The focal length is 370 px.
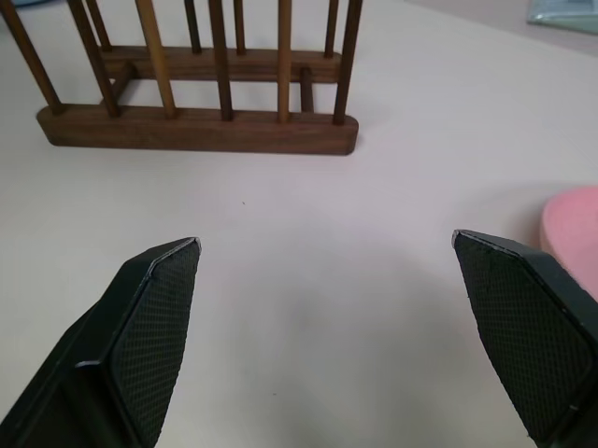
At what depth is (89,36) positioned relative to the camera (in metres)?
0.21

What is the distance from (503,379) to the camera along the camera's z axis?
79mm

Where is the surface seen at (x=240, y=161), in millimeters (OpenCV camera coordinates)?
(-36, -42, 250)

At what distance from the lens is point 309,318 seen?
16.7cm

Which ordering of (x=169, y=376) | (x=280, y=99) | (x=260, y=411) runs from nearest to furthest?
1. (x=169, y=376)
2. (x=260, y=411)
3. (x=280, y=99)

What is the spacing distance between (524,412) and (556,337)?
0.02 meters

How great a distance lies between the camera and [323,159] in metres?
0.26

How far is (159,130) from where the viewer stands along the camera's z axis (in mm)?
243

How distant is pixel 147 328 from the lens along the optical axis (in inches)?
2.66

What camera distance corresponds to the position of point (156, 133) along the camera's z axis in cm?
24.5

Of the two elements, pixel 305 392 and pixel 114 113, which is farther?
pixel 114 113

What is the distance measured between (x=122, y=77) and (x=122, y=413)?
30.6 centimetres

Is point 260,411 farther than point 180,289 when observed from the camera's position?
Yes

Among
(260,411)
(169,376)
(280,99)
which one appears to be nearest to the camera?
(169,376)

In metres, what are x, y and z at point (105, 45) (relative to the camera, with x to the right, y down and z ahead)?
(-0.158, -0.150, 0.307)

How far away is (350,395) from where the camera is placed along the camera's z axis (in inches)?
5.69

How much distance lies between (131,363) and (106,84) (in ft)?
0.72

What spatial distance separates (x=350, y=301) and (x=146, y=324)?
4.69 inches

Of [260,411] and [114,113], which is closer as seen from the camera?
[260,411]

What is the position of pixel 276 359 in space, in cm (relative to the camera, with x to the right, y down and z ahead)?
(-0.7, 5.7, 15.4)

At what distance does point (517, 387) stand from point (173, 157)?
231mm

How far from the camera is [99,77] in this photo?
0.22 m

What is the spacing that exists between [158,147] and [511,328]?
23.6 cm
